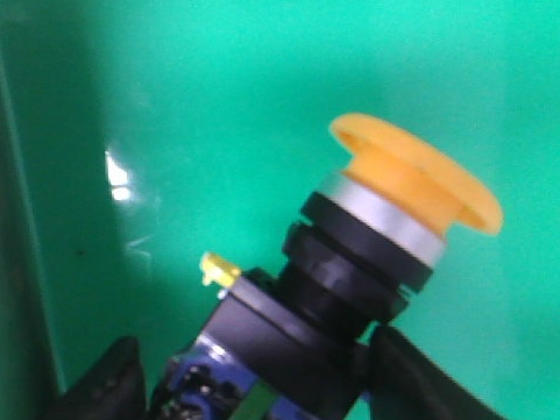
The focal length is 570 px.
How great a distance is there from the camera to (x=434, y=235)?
0.352 feet

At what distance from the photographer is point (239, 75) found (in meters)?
0.162

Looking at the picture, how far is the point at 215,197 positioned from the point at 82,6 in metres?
0.063

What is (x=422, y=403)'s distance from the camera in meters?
0.087

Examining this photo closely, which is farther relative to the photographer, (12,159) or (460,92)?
(460,92)

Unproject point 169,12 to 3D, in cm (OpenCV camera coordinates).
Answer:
(-3.0, -5.4, 15.8)

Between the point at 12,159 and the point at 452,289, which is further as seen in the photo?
the point at 452,289

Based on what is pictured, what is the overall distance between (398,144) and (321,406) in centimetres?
4.9

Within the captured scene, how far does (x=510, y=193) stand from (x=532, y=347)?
0.159ft

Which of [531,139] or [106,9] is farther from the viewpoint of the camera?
[531,139]

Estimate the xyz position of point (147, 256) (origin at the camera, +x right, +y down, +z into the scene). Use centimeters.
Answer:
(-3.8, 1.3, 16.2)

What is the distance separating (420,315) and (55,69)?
4.98 inches

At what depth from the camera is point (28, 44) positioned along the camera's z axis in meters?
0.152

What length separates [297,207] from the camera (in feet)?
0.550

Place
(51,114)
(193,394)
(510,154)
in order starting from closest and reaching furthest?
1. (193,394)
2. (51,114)
3. (510,154)

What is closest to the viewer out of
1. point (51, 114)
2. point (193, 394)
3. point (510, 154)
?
point (193, 394)

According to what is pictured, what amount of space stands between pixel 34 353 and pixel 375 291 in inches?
2.49

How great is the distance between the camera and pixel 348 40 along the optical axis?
16.7 cm

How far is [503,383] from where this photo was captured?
18.1 centimetres

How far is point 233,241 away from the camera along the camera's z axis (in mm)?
165

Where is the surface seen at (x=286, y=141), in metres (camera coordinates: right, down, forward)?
(0.002, -0.020, 0.166)

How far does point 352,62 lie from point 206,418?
0.109 m

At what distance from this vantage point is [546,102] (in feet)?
0.578
